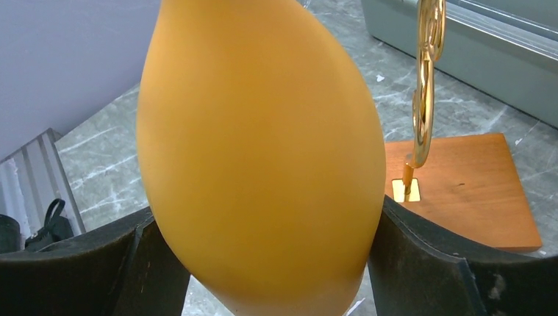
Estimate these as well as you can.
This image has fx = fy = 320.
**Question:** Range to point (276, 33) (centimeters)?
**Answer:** approximately 6.7 cm

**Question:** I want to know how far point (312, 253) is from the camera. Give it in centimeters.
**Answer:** approximately 8.2 cm

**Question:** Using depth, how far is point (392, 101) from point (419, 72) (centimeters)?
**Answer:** approximately 22.9 cm

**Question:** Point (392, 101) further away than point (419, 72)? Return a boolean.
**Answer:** true

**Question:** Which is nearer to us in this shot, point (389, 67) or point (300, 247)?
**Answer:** point (300, 247)

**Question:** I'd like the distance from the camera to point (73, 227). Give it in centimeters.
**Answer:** approximately 44.5 cm

